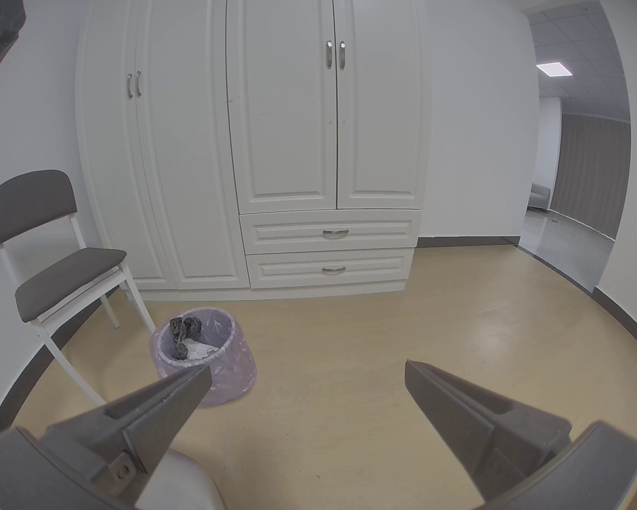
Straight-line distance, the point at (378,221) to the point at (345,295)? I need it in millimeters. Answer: 408 millimetres
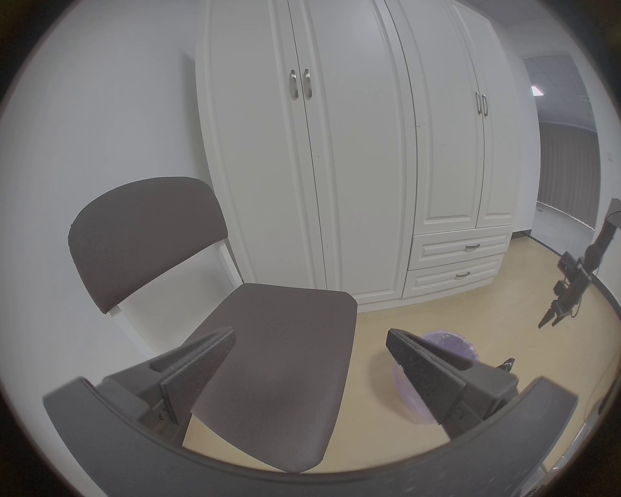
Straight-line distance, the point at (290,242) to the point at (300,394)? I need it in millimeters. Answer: 545 millimetres
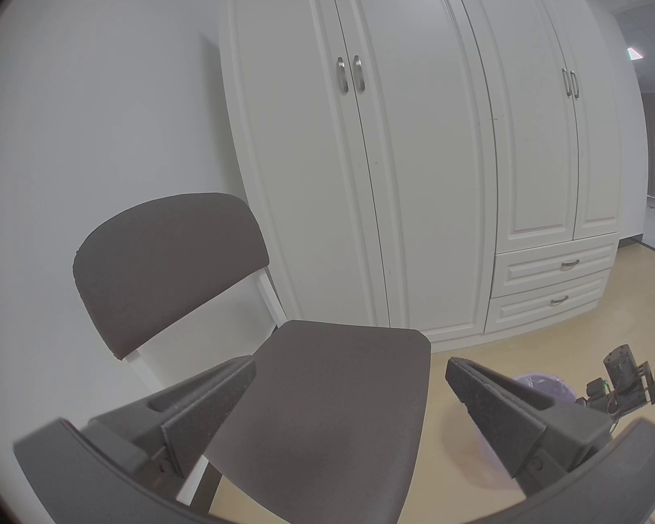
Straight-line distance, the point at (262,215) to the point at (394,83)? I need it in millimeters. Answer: 563 millimetres
